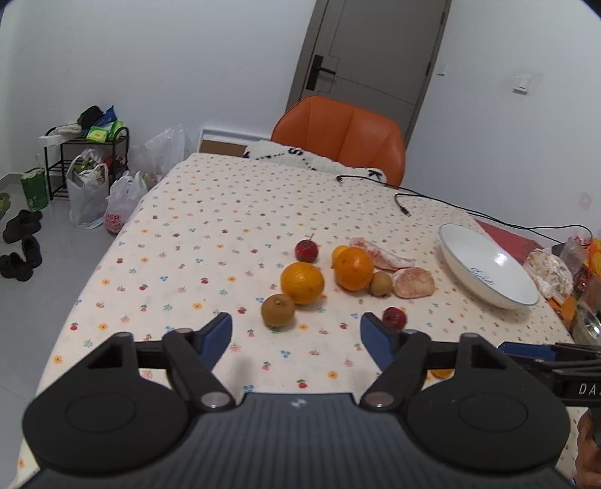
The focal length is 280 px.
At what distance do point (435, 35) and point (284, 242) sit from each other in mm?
1988

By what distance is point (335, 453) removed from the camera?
0.043 meters

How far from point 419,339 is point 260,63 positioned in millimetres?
1745

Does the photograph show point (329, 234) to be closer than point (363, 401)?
No

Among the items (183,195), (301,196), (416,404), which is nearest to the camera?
(416,404)

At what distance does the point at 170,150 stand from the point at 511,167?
171.8 cm

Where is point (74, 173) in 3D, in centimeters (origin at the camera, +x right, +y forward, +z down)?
(-129.6, 118.2, -45.2)

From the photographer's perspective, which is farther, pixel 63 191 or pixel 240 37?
pixel 63 191

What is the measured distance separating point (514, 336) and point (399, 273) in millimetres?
198

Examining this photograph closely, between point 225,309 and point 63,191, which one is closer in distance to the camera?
point 225,309

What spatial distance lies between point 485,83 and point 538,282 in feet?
4.008

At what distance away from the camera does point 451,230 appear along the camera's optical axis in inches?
16.62

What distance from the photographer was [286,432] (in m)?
0.049

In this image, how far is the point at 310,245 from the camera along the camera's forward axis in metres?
0.299

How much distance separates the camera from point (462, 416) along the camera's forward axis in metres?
0.047

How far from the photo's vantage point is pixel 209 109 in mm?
1498

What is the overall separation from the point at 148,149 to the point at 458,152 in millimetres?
1704

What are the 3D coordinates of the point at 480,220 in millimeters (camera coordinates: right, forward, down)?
(535, 693, -92)

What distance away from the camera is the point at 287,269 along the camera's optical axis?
0.790ft

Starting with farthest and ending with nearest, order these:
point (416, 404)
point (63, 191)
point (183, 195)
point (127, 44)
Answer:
point (63, 191), point (127, 44), point (183, 195), point (416, 404)

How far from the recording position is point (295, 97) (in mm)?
1526

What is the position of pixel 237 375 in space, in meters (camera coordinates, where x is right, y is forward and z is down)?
(-0.042, 0.175, 0.085)

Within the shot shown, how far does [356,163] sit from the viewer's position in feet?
3.116
